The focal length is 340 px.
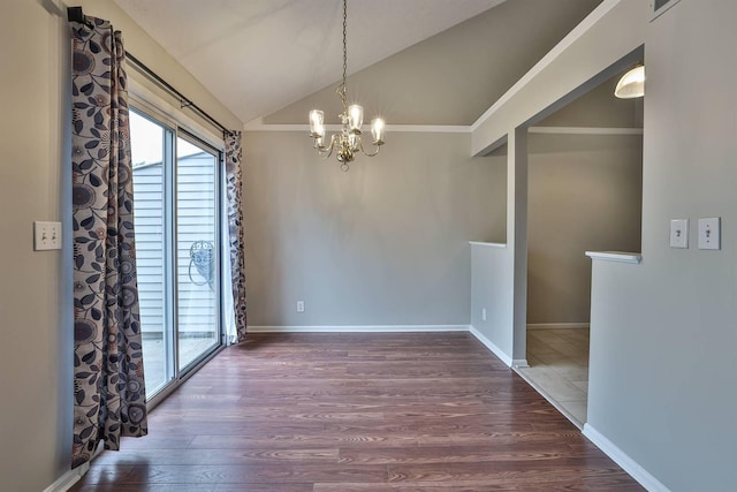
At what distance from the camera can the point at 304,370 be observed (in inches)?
119

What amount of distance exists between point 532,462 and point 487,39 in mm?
3849

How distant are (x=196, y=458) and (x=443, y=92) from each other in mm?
4118

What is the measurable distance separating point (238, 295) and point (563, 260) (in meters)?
3.90

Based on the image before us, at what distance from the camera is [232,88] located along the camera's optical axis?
10.6ft

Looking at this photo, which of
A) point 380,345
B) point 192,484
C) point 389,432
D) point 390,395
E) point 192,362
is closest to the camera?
point 192,484

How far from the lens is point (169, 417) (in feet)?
7.44

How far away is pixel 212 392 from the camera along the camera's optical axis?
263 centimetres

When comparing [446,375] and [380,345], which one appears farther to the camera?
[380,345]

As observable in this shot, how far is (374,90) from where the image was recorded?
4020 millimetres

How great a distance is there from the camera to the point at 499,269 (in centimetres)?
341

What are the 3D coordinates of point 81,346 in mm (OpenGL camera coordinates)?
(-1376, -480, -1633)

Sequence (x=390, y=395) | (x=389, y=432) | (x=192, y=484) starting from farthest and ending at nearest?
(x=390, y=395), (x=389, y=432), (x=192, y=484)

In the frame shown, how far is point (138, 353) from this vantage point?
191cm

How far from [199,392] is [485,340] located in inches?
111

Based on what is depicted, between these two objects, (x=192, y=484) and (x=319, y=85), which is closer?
(x=192, y=484)

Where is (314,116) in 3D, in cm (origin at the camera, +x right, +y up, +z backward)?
(-37, 90, -237)

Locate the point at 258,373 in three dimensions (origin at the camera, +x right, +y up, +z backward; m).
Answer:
(-0.95, -1.11, -2.96)

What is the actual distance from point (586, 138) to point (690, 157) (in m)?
3.24

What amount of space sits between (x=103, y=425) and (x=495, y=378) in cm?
268

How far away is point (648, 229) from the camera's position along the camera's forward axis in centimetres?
164

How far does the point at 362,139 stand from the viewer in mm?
4098

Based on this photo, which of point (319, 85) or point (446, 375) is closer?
point (446, 375)
